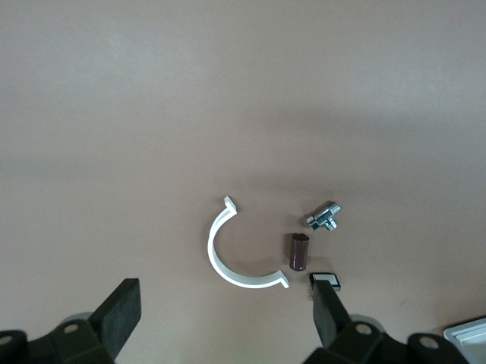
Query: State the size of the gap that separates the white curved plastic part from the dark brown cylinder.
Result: 21 millimetres
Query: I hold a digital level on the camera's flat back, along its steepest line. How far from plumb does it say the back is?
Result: 72°
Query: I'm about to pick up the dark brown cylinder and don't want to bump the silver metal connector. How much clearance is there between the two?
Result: 16 millimetres
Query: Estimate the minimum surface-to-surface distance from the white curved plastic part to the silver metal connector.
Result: 93 millimetres
